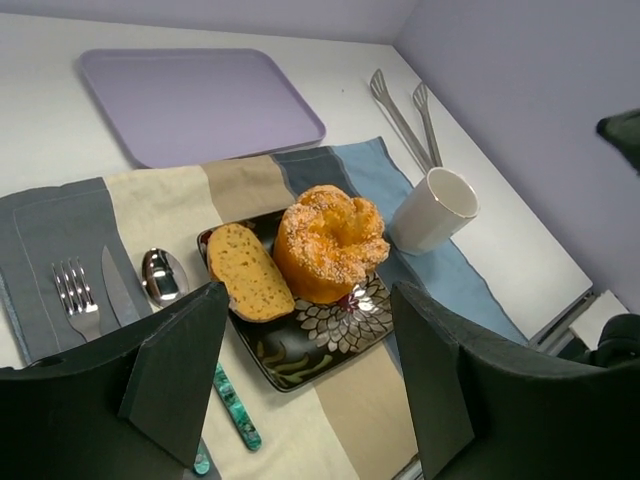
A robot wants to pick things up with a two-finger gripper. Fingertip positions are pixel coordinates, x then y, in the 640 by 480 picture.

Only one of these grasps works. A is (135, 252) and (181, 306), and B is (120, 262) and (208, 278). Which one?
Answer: A

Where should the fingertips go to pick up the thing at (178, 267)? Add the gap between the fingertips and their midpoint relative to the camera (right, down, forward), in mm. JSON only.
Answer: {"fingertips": [[153, 245], [172, 314]], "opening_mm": 79, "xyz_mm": [-159, 32, 386]}

